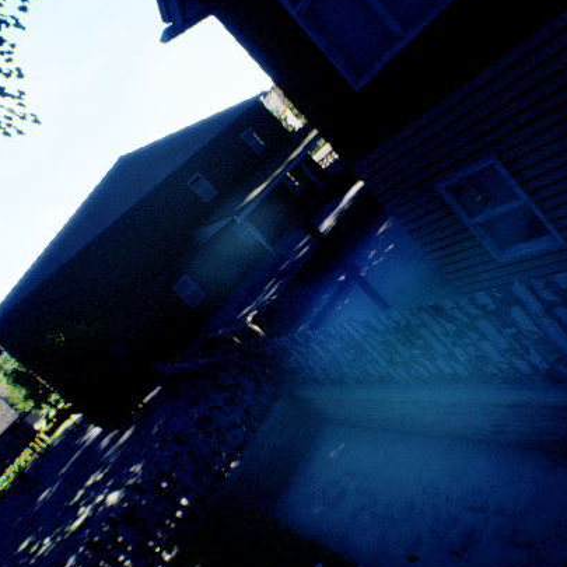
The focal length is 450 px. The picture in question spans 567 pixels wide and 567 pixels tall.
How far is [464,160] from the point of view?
19.5 ft

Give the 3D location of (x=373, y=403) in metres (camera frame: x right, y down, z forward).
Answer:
(1.39, 1.86, 6.98)

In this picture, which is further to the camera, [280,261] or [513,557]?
[280,261]

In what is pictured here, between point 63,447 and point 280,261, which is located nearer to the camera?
point 280,261

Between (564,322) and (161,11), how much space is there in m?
6.45

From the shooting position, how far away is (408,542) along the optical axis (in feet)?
18.4

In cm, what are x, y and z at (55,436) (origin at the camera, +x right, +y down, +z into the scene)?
(-1994, 1330, 3975)

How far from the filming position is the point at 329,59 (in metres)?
6.02

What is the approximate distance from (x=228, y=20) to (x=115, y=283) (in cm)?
1800

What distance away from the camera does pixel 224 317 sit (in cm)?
2102

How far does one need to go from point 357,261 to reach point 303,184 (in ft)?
47.4

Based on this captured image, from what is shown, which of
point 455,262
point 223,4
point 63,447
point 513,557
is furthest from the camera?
point 63,447

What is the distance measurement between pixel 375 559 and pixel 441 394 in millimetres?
2289

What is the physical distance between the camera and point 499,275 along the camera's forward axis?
705cm

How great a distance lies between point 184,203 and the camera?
81.8 feet

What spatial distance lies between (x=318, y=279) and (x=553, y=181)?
1069cm

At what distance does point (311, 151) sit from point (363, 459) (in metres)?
70.2

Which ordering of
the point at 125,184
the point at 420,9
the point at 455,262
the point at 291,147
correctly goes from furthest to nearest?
1. the point at 291,147
2. the point at 125,184
3. the point at 420,9
4. the point at 455,262

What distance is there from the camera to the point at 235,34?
6.65 meters

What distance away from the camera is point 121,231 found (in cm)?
2304

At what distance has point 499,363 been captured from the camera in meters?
4.59

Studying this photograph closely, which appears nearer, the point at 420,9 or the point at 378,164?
the point at 378,164

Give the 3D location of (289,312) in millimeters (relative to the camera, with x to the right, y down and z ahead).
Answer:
(188, 975, 15062)
